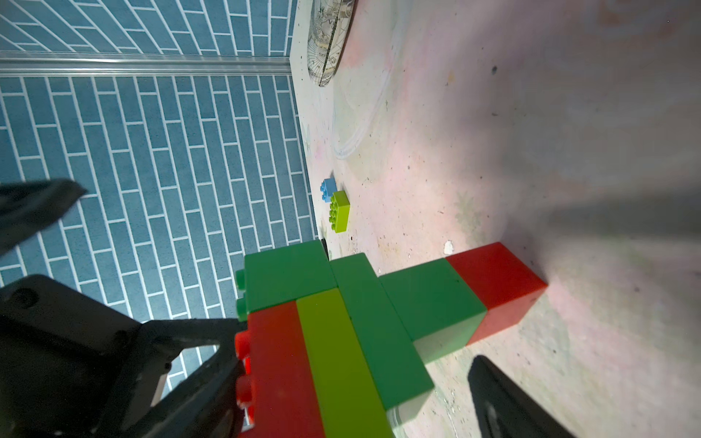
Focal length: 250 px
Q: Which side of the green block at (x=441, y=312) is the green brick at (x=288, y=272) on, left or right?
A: left
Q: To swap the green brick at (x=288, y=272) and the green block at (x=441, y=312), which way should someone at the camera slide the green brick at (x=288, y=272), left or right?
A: right
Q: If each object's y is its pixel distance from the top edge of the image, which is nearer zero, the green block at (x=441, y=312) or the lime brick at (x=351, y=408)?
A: the green block
